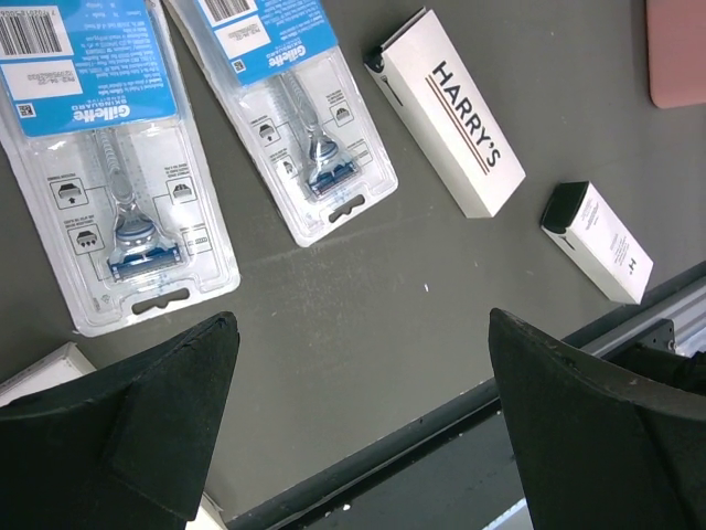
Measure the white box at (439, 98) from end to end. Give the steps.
Real size ≈ 16.5 cm
Edges: (395, 33), (506, 199)
Size in the image = √((506 - 395)² + (199 - 33)²) = 200 px
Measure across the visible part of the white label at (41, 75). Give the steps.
Real size ≈ 1.8 cm
Edges: (40, 62), (43, 97)
Size in the image = √((43 - 40)² + (97 - 62)²) = 35 px
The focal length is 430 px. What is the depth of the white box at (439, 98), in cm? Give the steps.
Depth = focal length × real size / size in the image = 430 × 16.5 / 200 = 35.5 cm
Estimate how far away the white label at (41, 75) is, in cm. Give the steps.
Depth = focal length × real size / size in the image = 430 × 1.8 / 35 = 22.1 cm
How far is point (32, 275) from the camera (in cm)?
25.0
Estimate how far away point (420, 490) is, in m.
0.409
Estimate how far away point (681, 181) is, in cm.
58.2
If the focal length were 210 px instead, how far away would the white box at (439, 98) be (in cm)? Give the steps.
Depth = focal length × real size / size in the image = 210 × 16.5 / 200 = 17.3 cm
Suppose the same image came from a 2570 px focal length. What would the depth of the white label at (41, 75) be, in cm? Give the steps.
Depth = focal length × real size / size in the image = 2570 × 1.8 / 35 = 132.2 cm
